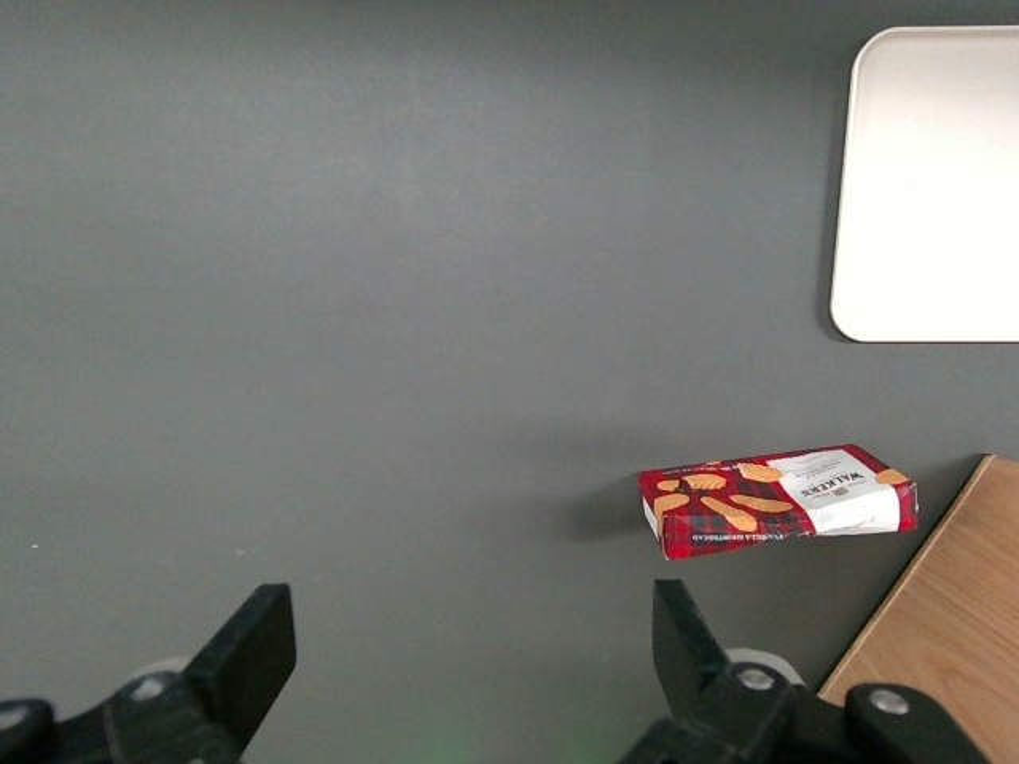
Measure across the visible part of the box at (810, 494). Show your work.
Real span: about 21.9 cm
Edges: (646, 515), (915, 482)
Span in pixels = sqrt((915 - 646)^2 + (515 - 482)^2) = 271 px
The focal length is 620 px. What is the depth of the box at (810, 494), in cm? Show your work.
Depth = focal length * real span / span in pixels = 620 * 21.9 / 271 = 50.1 cm
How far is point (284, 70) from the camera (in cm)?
53.7
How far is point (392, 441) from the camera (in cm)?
60.3
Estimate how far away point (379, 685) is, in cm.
65.8
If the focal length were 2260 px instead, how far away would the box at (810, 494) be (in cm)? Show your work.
Depth = focal length * real span / span in pixels = 2260 * 21.9 / 271 = 182.6 cm
